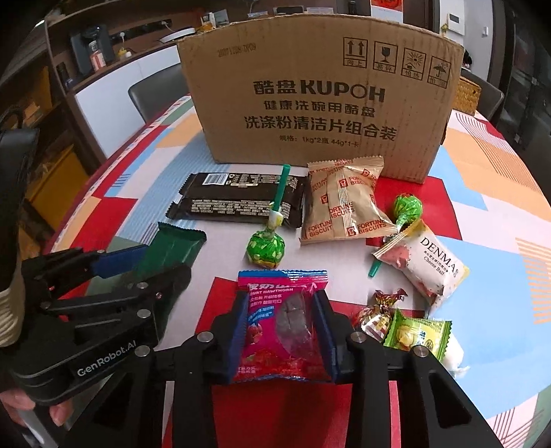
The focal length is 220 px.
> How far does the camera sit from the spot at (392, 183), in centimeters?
About 18 centimeters from the camera.
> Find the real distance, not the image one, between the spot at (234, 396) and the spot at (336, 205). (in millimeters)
I'd say 139 millimeters.
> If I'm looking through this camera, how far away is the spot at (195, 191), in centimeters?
Maybe 19 centimeters.
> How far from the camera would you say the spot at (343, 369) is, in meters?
It's about 0.06 meters away.
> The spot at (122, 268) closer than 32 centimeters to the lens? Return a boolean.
True
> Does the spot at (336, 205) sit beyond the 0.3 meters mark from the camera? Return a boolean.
False
